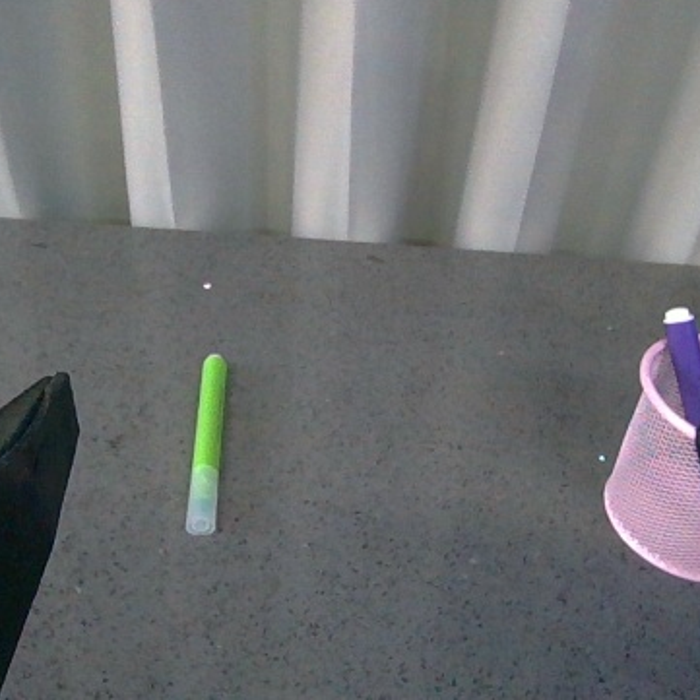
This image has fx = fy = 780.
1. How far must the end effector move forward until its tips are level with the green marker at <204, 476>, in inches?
9.1
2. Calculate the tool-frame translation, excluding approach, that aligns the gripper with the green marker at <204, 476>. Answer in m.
left: 0.067; down: 0.257
